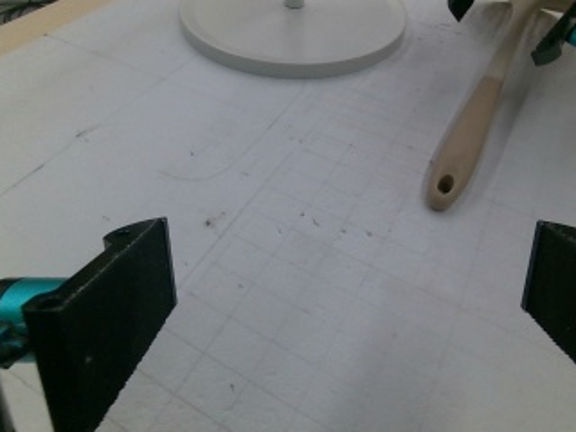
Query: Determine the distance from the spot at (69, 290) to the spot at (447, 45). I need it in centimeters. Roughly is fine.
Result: Approximately 37 cm
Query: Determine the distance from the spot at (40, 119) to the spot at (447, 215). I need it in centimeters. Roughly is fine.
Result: Approximately 27 cm
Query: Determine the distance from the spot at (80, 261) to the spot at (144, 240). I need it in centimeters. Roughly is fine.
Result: Approximately 14 cm
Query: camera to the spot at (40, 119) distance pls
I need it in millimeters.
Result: Approximately 274 mm
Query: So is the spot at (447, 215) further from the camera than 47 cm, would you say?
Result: Nope
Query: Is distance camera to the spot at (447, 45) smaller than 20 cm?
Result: Nope
